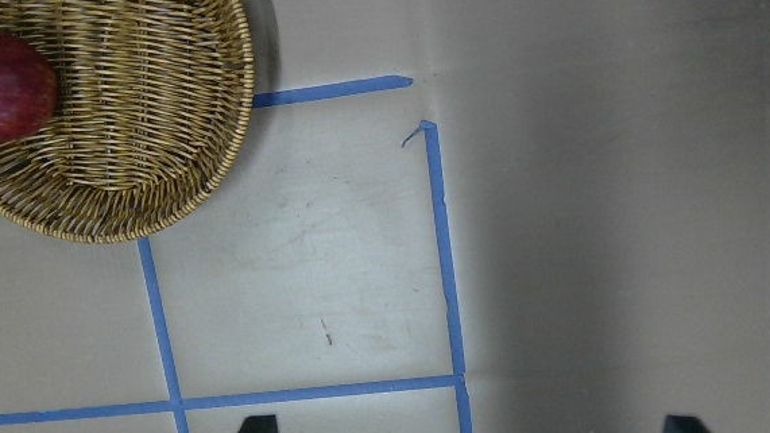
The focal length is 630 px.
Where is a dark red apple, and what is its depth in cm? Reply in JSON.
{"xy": [14, 80], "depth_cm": 42.2}
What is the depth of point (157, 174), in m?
0.481
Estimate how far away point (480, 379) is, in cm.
50.6
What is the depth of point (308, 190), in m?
0.481
